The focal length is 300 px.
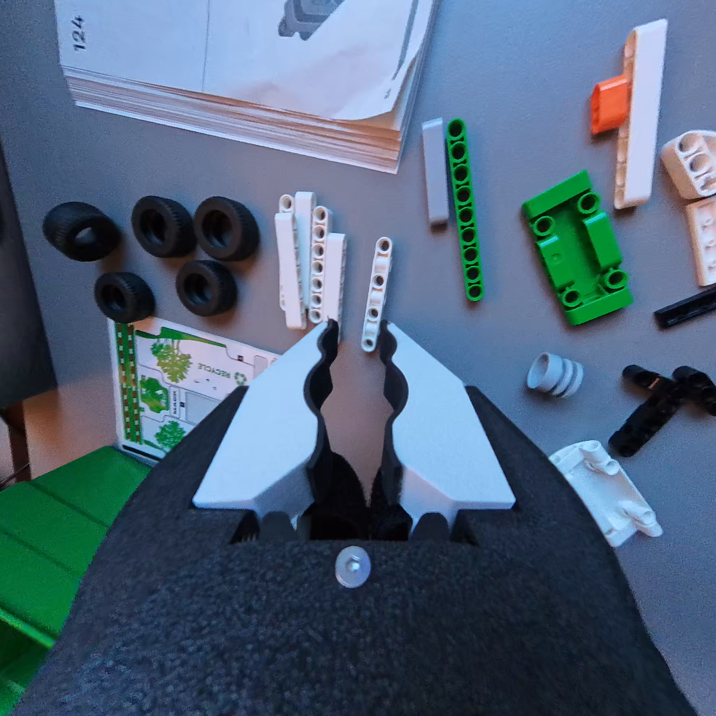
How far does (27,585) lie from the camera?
14.5 cm

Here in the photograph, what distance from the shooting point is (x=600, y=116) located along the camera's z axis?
0.351ft

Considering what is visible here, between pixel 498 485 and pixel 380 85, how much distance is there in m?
0.15

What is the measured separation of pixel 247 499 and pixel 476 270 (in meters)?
0.13

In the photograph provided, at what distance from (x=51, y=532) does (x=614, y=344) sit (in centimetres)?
30.8

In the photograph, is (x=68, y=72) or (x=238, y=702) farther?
(x=68, y=72)

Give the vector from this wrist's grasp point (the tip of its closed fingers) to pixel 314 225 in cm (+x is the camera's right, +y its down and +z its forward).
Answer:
(-2.1, -4.8, -1.0)

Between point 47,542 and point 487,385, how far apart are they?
25.2 cm

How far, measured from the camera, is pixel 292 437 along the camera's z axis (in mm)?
78

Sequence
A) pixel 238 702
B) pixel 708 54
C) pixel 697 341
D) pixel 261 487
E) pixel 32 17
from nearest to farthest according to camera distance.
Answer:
pixel 238 702
pixel 261 487
pixel 708 54
pixel 697 341
pixel 32 17

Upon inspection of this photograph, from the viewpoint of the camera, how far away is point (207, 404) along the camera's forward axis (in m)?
0.20

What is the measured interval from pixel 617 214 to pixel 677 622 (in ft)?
0.74

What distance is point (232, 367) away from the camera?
0.19 meters

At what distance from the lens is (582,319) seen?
0.419 feet

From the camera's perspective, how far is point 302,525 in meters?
0.18

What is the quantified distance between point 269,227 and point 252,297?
0.126 ft

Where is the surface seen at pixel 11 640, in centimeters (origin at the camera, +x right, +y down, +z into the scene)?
(-27.2, 22.1, 23.5)

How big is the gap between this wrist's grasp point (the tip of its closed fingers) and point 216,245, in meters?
0.09

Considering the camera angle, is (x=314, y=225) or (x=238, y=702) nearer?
(x=238, y=702)

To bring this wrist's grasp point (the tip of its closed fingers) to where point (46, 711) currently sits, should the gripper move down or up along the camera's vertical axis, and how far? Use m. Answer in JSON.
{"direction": "down", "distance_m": 0.060}

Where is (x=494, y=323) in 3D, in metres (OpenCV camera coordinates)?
(0.065, -0.017, 0.144)

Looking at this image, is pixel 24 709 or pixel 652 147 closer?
pixel 24 709

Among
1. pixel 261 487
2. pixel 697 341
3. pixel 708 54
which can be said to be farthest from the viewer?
pixel 697 341

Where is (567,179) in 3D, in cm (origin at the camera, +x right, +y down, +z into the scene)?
(8.0, -6.8, 11.5)

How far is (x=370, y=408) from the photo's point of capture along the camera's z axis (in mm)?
175

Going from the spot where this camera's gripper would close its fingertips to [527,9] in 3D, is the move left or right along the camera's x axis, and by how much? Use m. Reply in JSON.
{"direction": "right", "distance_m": 0.061}

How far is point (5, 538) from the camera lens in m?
0.16
